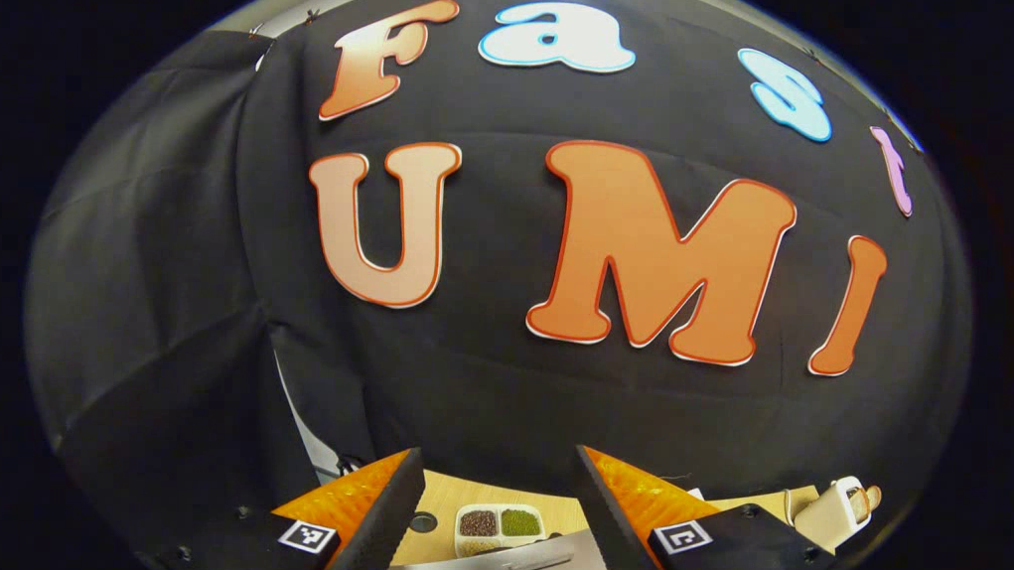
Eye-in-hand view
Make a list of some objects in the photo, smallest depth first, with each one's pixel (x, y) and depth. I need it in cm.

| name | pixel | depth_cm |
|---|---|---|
| orange letter | [619, 219] | 34.7 |
| orange letter | [420, 169] | 38.6 |
| white divided container | [464, 546] | 40.6 |
| green beans | [513, 522] | 46.5 |

